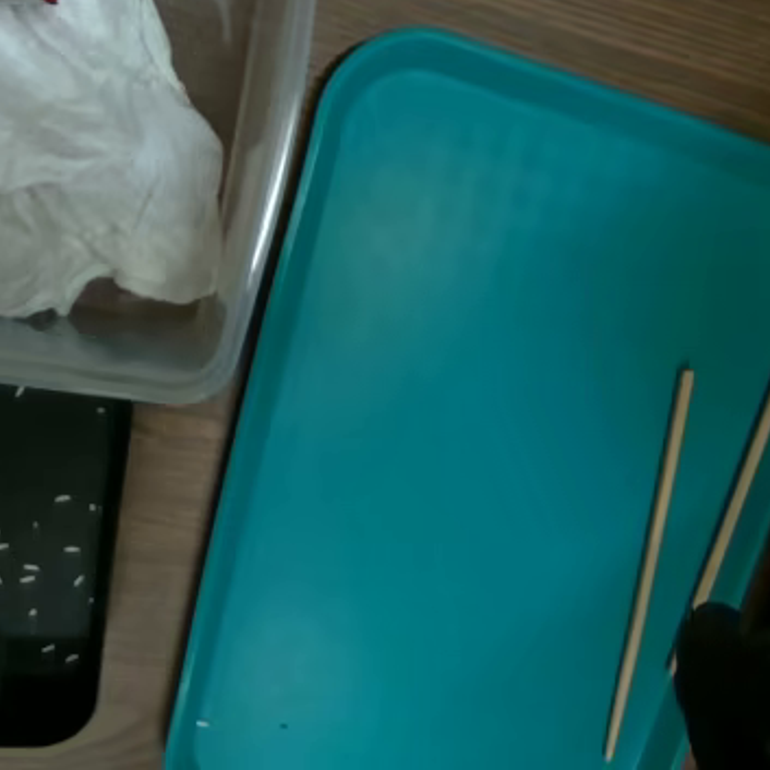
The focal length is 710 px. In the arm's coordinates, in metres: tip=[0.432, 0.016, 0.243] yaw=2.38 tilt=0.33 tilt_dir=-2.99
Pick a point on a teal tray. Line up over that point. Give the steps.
Teal tray: at (555, 243)
Spot straight below the gripper: (231, 351)
Offset right in the image ≈ 0.158 m
Offset up in the image ≈ 0.051 m
Image right, in the arm's axes = (cos(yaw), sin(yaw)) = (cos(2.38), sin(2.38)) = (-0.724, 0.690)
Image up, in the arm's axes = (-sin(yaw), cos(yaw)) = (-0.690, -0.724)
Move = offset right × image right + offset up × image up = 0.158 × (-0.724, 0.690) + 0.051 × (-0.690, -0.724) = (-0.150, 0.072) m
New position = tip + move = (0.432, 0.016) + (-0.150, 0.072) = (0.282, 0.088) m
Distance to move = √((-0.150)² + 0.072²) = 0.166 m
Already lined up (within 0.02 m)? 0.166 ≥ 0.02, so no
